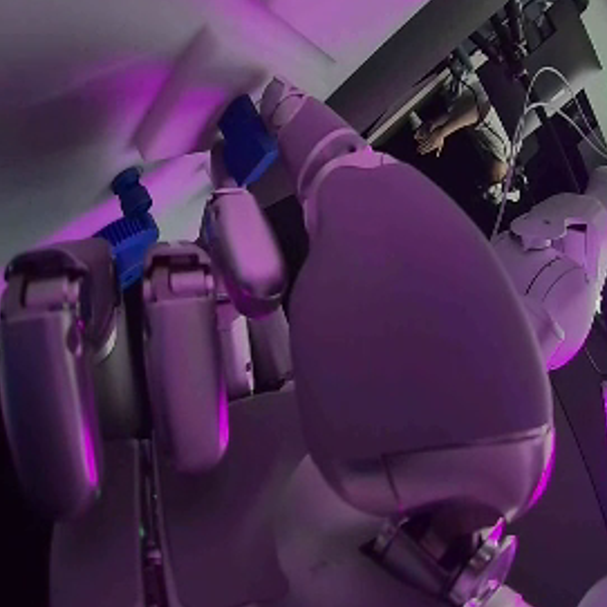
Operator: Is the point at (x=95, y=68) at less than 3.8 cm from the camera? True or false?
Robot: False.
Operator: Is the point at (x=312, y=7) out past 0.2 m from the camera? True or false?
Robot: False.
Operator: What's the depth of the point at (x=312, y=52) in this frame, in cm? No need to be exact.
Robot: 13
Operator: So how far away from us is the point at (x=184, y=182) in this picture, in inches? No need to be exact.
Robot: 7
